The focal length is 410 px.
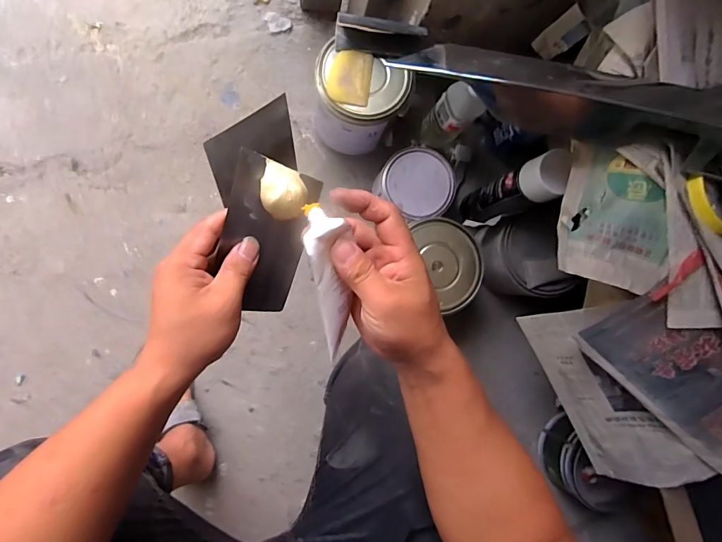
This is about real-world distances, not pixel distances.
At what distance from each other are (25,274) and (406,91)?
781mm

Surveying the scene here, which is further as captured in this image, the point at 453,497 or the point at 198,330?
the point at 453,497

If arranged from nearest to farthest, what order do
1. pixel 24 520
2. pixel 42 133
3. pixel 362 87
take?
1. pixel 24 520
2. pixel 362 87
3. pixel 42 133

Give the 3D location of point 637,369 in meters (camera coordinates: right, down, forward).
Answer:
(0.342, 0.123, 0.543)

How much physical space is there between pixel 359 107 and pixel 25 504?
0.630 m

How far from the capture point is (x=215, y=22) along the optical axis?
0.826 metres

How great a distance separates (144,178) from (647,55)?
0.814 meters

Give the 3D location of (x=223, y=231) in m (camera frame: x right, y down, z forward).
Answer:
(-0.109, -0.031, 0.318)

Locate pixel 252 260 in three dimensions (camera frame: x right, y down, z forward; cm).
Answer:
(-8.8, -0.9, 32.4)

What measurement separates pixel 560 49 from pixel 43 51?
0.968 m

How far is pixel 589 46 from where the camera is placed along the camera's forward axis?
2.146 ft

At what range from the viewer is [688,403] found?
54.5 centimetres

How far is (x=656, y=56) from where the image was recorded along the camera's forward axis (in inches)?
19.72

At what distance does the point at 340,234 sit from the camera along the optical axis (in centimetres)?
30.2

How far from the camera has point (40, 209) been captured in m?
0.755

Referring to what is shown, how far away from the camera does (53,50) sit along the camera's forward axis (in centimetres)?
77.7

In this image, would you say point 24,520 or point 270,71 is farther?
point 270,71

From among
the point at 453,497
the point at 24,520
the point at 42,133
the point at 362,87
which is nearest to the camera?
the point at 24,520

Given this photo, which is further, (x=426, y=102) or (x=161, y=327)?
(x=426, y=102)

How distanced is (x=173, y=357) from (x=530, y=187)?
1.713ft

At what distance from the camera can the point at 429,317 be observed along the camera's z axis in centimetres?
30.2

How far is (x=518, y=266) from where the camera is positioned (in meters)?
0.731

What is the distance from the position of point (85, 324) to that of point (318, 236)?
2.305ft
